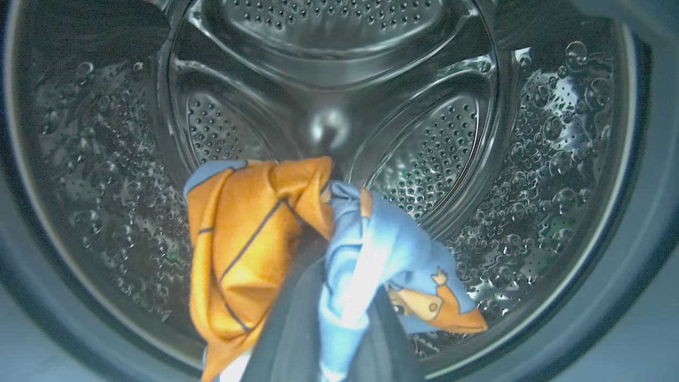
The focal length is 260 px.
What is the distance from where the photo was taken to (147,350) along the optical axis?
0.587ft

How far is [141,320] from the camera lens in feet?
0.618

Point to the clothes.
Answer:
(238, 239)
